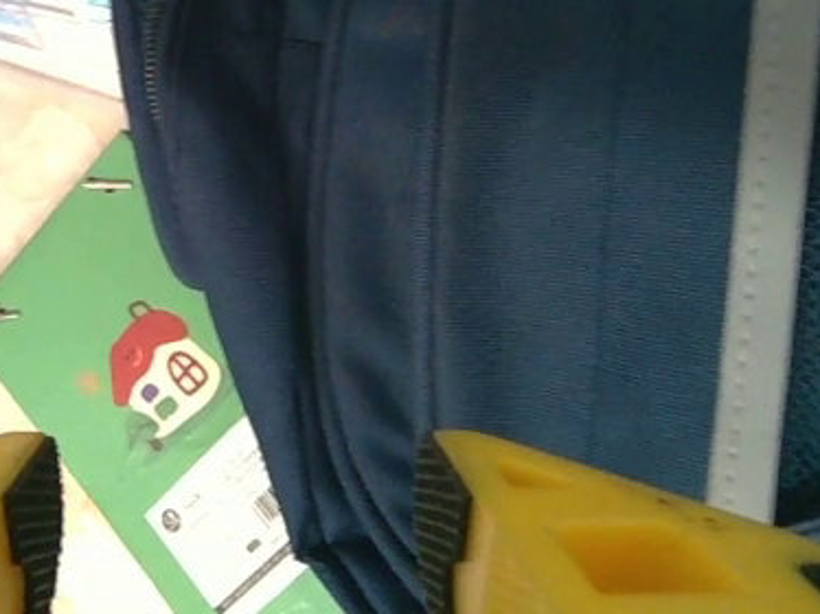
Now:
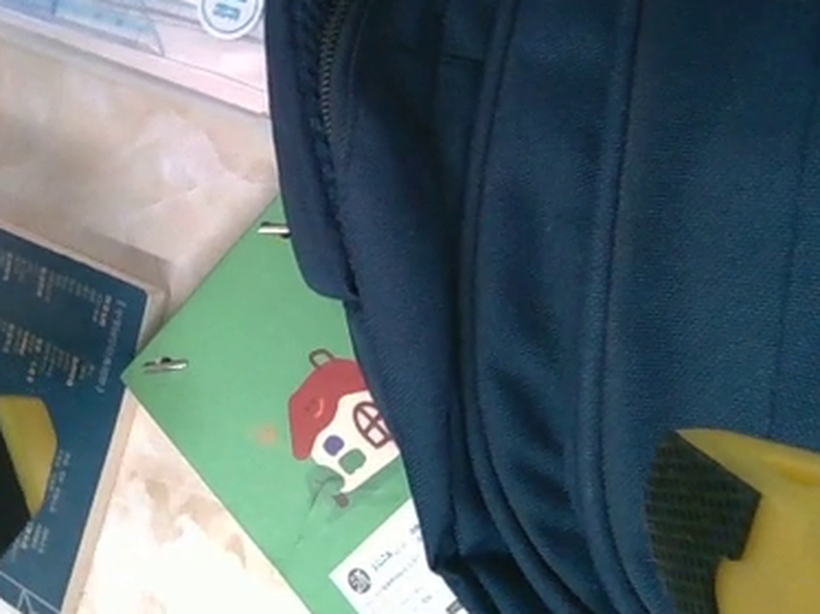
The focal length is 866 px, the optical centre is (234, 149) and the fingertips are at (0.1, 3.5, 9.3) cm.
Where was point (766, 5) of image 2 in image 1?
out of view
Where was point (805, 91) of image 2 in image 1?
[612, 66]
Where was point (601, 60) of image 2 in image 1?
[426, 38]
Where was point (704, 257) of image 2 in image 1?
[523, 236]
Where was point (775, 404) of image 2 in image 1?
[596, 379]
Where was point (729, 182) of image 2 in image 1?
[543, 160]
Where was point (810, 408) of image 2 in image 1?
[628, 382]
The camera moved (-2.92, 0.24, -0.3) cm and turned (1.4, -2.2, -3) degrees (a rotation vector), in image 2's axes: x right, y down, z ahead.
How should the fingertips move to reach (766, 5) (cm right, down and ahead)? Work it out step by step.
In image 1: out of view, so can't triangulate
Depth by eye ≈ 16.1 cm
Right of the camera = (x - centre x) * depth / focal length = (766 - 234) * 16.1 / 866 = 9.9 cm
Down from the camera = (y - centre y) * depth / focal length = (5 - 149) * 16.1 / 866 = -2.7 cm
From the fingertips = (right, down, depth) - fingertips = (9.9, -2.7, 16.1) - (0.1, 3.5, 9.3) = (9.8, -6.2, 6.8) cm
Between the fingers? no
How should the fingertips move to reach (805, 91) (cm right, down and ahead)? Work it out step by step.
In image 1: (612, 66)
Lens distortion: small
Corrected for the turn = (612, 66) rotated by (-1.4, 2.2, 3) degrees = (655, 107)
Shift in x = 655 - 805 = -150 px
Pixels from centre = 655 - 234 = 421 px
Depth = (focal length * move right - pixels from centre * move ahead) / shift = (866 * (-2.92) - 421 * (-0.3)) / (-150) = (-2528.72 - (-126.3)) / (-150) = -2402.42 / (-150) = 16.0 cm
Right of the camera ≈ 10.7 cm
Down from the camera ≈ -1.1 cm
From the fingertips = (right, down, depth) - fingertips = (10.7, -1.1, 16.0) - (0.1, 3.5, 9.3) = (10.6, -4.6, 6.7) cm
Between the fingers? no
